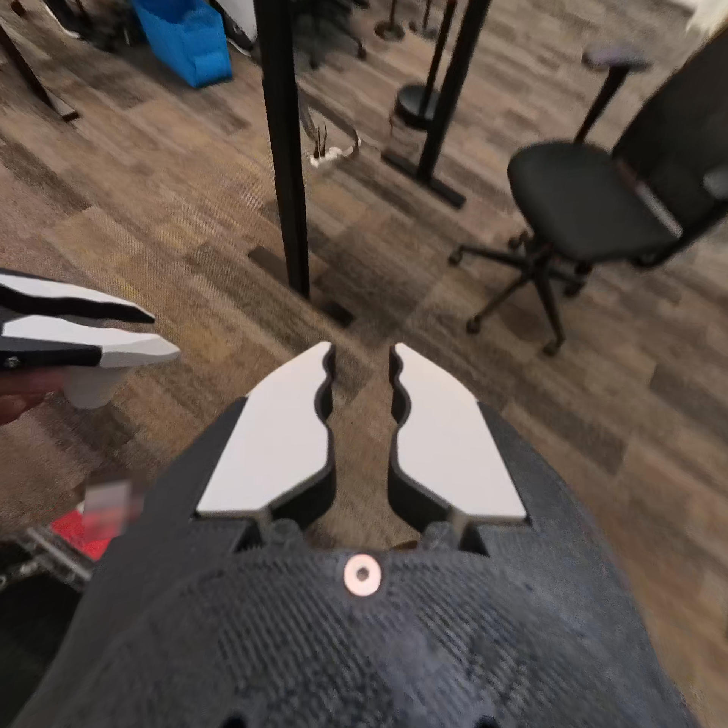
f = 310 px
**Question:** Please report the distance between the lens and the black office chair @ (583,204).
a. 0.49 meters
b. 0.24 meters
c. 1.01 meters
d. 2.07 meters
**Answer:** c. 1.01 meters

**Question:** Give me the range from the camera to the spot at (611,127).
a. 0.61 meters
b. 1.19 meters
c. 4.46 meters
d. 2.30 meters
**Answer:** d. 2.30 meters

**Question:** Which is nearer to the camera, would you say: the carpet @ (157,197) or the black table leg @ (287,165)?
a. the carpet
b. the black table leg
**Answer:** b. the black table leg

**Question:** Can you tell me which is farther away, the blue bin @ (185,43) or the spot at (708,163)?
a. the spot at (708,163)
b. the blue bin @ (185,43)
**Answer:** b. the blue bin @ (185,43)

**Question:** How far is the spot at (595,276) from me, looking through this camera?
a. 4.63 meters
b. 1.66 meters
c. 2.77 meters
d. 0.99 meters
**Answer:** b. 1.66 meters

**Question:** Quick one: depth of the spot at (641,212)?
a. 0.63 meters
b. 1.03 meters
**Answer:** b. 1.03 meters

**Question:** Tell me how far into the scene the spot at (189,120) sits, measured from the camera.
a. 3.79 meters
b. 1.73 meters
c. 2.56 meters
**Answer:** b. 1.73 meters

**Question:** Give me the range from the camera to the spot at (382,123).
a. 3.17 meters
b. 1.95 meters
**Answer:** b. 1.95 meters

